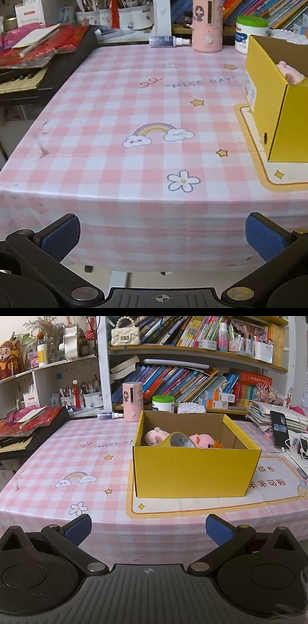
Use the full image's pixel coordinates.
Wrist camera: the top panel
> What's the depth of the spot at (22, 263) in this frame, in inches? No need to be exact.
Looks like 3 in.
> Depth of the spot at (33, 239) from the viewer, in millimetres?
That's 94 mm.
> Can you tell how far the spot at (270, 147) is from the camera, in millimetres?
About 334 mm.
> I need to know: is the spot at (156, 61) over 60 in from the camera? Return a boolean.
False
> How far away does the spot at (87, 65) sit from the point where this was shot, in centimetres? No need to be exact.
Estimated at 67 cm.
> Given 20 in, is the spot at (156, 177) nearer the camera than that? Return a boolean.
True
